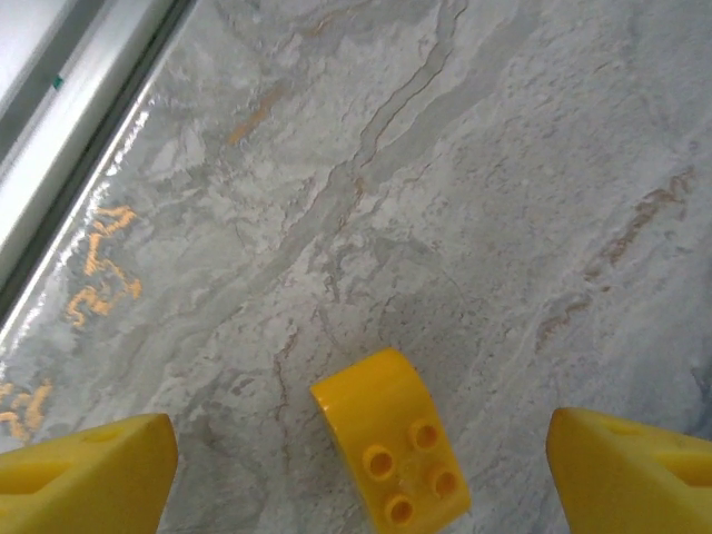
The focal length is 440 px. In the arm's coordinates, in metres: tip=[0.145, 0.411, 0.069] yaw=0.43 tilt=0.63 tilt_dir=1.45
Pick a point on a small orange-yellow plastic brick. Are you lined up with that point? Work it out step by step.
Small orange-yellow plastic brick: pixel (376, 405)
Spot straight below the gripper: (307, 390)
Gap right in the picture ≈ 0.019 m
Gap up in the picture ≈ -0.003 m
Picture right, in the arm's axes = (cos(yaw), sin(yaw)) = (cos(0.43), sin(0.43)) = (0.909, 0.417)
Picture up, in the arm's axes = (-sin(yaw), cos(yaw)) = (-0.417, 0.909)
Move = gap right · picture right + gap up · picture up = 0.019 · (0.909, 0.417) + (-0.003) · (-0.417, 0.909) = (0.019, 0.005) m
Target = tip + move = (0.145, 0.411) + (0.019, 0.005) = (0.164, 0.416) m
Length of the move = √(0.019² + 0.005²) = 0.01965 m
Lined up (within 0.02 m)? 0.01965 < 0.02, so yes
